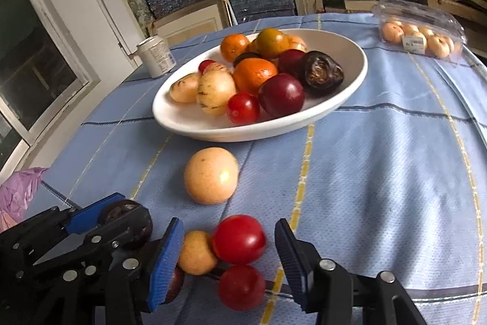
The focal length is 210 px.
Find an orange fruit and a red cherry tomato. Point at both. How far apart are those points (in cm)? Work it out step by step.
Orange fruit: pixel (251, 73), depth ≈ 19.1 cm
Red cherry tomato: pixel (238, 239), depth ≈ 11.1 cm
Gap across the image ≈ 13.3 cm
Depth gap = 19.1 - 11.1 = 8.0 cm
Distance = √(gap across the image² + depth gap²) = √(13.3² + 8.0²) = 15.5 cm
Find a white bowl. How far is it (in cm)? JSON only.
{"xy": [186, 120], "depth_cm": 22.7}
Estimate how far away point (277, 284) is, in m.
0.111
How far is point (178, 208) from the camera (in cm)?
17.3
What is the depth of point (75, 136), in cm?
38.0
